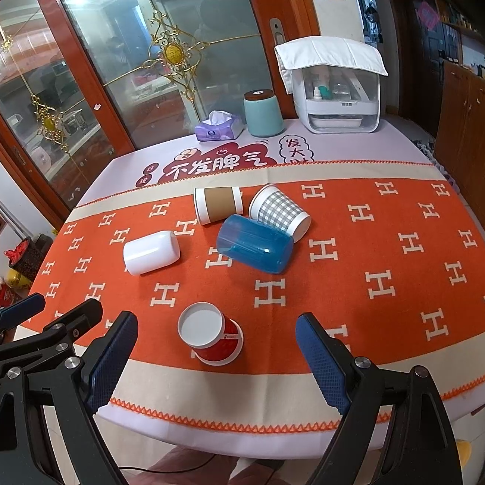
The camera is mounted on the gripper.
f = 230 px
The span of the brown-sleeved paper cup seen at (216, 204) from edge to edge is 2.4 inches.
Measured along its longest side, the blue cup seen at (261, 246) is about 4.4 inches.
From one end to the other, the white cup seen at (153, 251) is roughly 4.0 inches.
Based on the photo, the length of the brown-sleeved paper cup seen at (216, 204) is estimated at 3.3 inches.
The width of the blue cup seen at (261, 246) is 2.6 inches.
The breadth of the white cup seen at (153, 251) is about 2.4 inches.
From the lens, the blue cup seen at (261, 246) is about 12.7 inches away.
